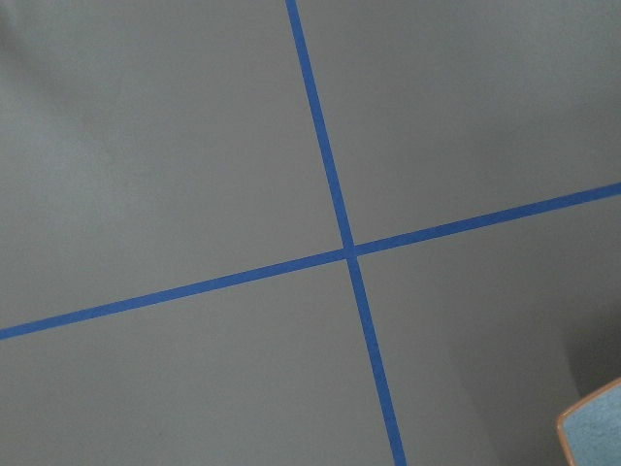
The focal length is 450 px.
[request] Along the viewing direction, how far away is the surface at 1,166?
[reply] 46.6cm.
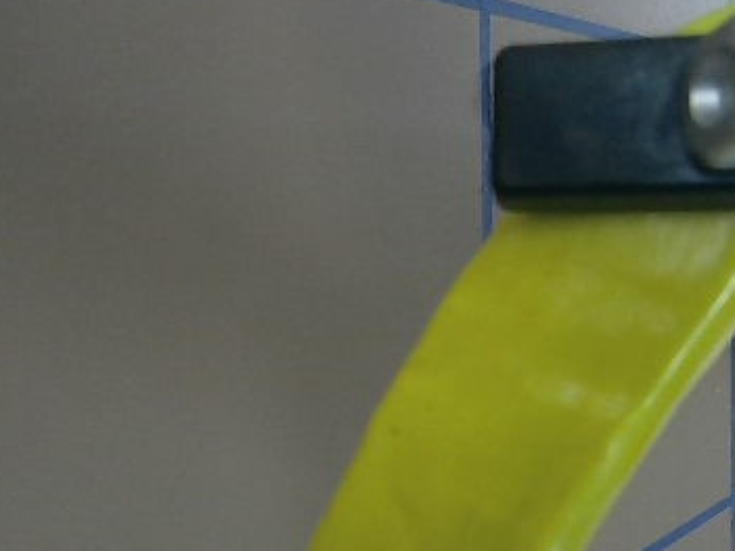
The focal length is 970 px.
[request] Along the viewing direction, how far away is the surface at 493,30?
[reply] 59.3cm.
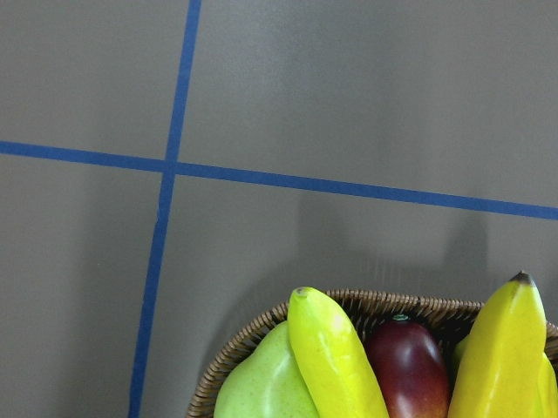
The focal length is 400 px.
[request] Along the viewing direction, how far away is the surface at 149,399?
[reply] 31.3cm.
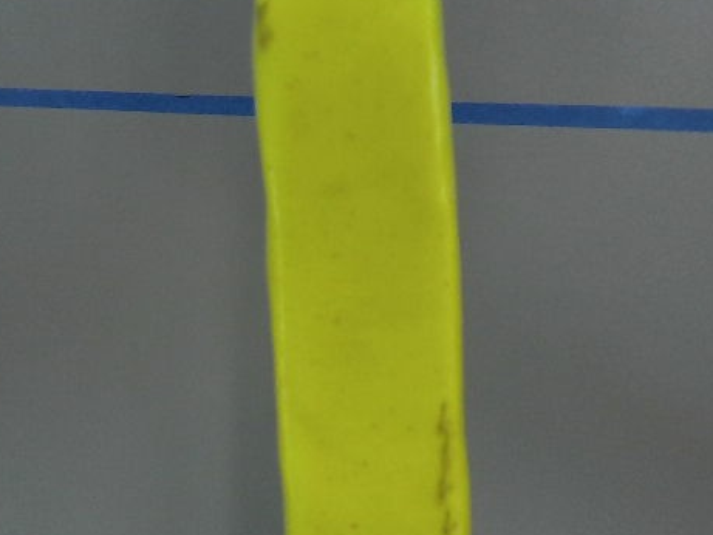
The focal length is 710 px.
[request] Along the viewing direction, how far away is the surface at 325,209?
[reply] 12.2cm.
